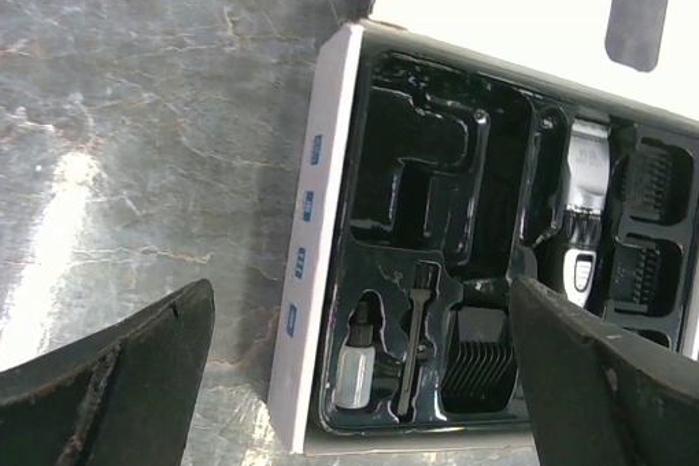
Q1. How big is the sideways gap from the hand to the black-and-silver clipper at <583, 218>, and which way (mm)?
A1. Right 133 mm

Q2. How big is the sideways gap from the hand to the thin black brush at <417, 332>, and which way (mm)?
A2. Right 28 mm

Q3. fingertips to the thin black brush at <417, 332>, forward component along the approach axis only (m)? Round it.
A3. 0.06 m

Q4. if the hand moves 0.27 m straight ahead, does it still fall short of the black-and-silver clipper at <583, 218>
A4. No

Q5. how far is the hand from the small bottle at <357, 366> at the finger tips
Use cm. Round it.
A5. 13 cm

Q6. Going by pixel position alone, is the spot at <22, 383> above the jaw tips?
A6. No

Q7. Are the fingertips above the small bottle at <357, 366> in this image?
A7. Yes

